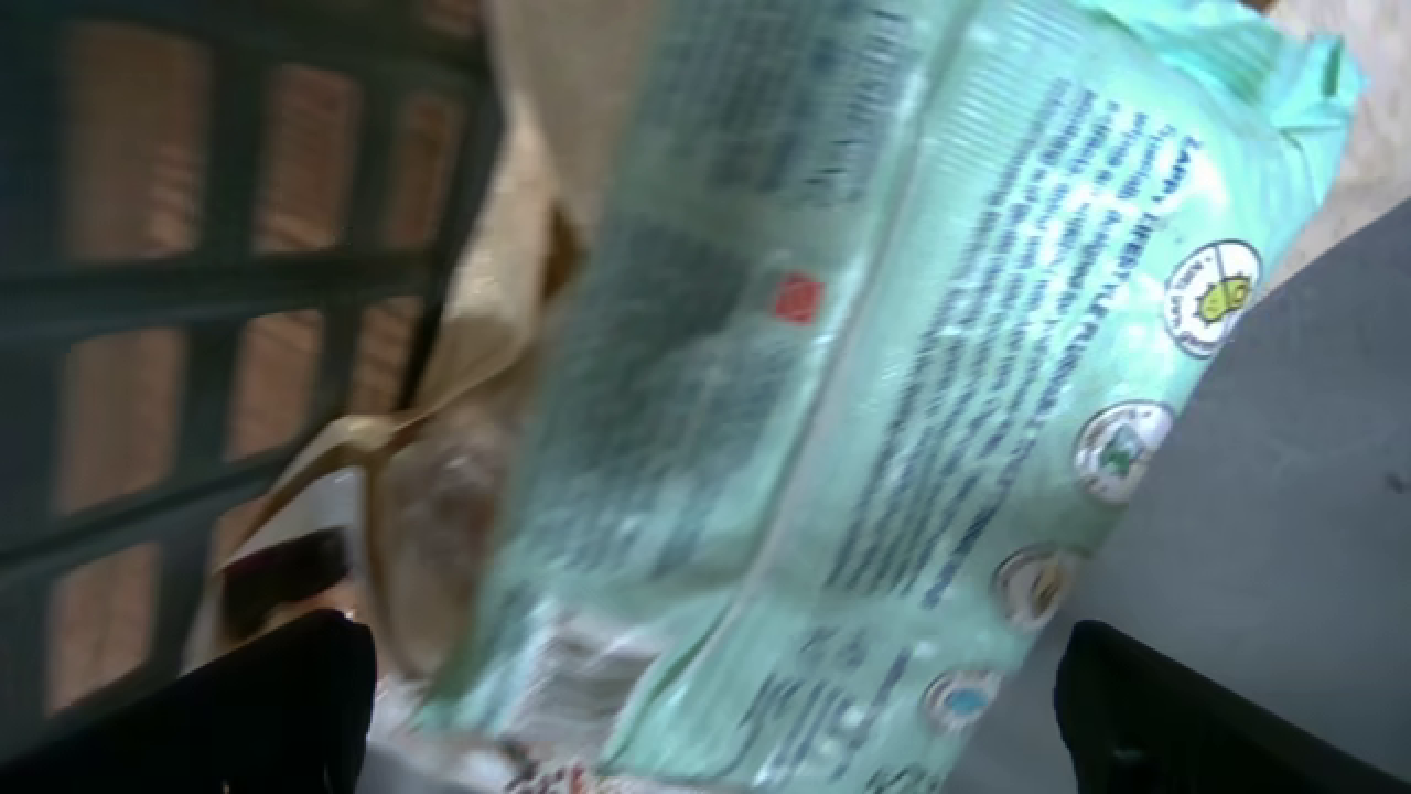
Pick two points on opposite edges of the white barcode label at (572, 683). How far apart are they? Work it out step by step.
Physical size ≈ 1.3 cm
Edge pixels: (531, 669), (629, 702)
Apparent size = sqrt((629 - 531)^2 + (702 - 669)^2) = 103 px
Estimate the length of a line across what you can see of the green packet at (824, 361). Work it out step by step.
Physical size ≈ 6.8 cm
Edge pixels: (587, 279), (1143, 471)
Apparent size = sqrt((1143 - 587)^2 + (471 - 279)^2) = 588 px
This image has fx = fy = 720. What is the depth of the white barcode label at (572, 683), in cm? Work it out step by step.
Depth = focal length * physical size / apparent size = 720 * 1.3 / 103 = 9.1 cm
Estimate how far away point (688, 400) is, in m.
0.081
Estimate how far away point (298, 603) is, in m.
0.131
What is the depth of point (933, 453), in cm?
8.3
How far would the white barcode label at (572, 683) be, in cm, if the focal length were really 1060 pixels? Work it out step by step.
Depth = focal length * physical size / apparent size = 1060 * 1.3 / 103 = 13.4 cm
